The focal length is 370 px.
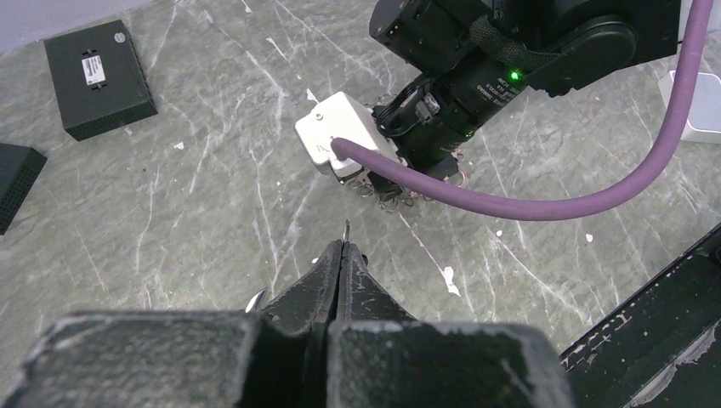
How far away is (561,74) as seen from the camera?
0.732 feet

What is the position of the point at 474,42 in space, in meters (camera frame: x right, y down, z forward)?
(0.073, -0.104, 0.232)

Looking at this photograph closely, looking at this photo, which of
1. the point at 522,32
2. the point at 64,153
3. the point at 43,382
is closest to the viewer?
the point at 43,382

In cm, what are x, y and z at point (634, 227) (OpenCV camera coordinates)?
(32.6, 2.5, 43.0)

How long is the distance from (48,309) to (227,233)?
0.616 feet

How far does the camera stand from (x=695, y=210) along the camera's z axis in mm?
442

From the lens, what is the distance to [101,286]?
37.9 cm

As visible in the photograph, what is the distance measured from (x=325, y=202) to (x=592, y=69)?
0.287 m

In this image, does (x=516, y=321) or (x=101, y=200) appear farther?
(x=101, y=200)

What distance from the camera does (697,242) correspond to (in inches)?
16.94

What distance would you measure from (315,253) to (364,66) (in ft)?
0.915

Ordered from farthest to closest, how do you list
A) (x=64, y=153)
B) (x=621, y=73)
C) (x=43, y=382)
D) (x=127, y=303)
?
(x=621, y=73)
(x=64, y=153)
(x=127, y=303)
(x=43, y=382)

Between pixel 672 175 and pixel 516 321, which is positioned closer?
pixel 516 321

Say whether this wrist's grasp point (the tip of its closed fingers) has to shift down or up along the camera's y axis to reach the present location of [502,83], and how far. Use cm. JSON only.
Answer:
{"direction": "up", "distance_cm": 10.1}

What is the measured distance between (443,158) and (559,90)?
0.107m

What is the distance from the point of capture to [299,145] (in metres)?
0.458

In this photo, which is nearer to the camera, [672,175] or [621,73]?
[672,175]

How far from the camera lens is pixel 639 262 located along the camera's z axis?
1.352ft

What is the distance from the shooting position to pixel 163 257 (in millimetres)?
394

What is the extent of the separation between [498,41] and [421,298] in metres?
0.258

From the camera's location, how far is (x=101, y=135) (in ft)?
1.485

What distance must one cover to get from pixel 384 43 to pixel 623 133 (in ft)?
1.376

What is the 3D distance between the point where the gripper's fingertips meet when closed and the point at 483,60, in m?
0.175

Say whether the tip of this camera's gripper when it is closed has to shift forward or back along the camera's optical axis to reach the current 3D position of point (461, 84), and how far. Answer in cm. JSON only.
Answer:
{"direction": "forward", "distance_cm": 11.2}

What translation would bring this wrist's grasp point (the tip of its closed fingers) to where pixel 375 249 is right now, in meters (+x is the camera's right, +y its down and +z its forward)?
(0.024, 0.030, 0.258)

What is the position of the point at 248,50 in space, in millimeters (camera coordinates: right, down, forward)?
(-158, -222, 520)

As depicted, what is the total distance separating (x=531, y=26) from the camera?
0.738 ft
